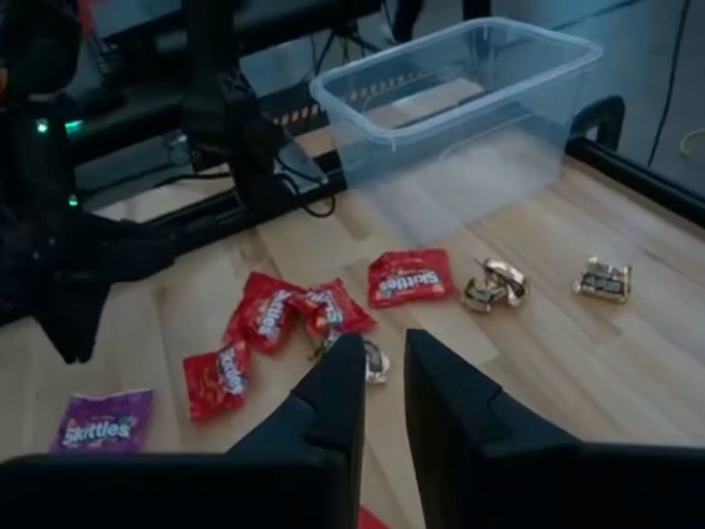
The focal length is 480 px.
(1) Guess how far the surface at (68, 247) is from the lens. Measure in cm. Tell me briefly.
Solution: Close to 33.8 cm.
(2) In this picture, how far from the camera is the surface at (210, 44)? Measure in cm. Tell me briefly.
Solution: Close to 47.9 cm.
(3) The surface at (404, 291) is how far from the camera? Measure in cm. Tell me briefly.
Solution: 46.5 cm.
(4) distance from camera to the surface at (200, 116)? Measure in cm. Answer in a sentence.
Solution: It's about 50.5 cm away.
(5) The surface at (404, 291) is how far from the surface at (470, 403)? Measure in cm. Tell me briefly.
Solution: approx 39.6 cm
